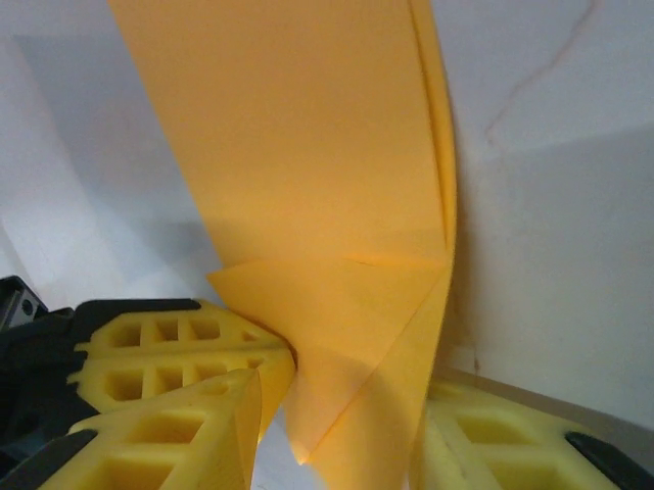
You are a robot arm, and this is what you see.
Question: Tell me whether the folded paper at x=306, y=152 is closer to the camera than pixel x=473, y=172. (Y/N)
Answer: N.

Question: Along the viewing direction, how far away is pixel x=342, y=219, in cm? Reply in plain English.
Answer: Pixel x=342, y=219 has a depth from the camera of 9.9 centimeters.

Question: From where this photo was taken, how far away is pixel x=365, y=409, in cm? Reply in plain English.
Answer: Relative to the camera, pixel x=365, y=409 sits at a depth of 11.8 centimeters.

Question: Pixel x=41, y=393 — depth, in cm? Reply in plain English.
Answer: The camera is separated from pixel x=41, y=393 by 11.0 centimeters.

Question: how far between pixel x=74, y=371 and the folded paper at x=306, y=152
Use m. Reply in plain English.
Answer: Pixel x=74, y=371 and the folded paper at x=306, y=152 are 0.092 meters apart.

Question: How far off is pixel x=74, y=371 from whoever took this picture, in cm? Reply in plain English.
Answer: In camera coordinates, pixel x=74, y=371 has a depth of 11.5 centimeters.

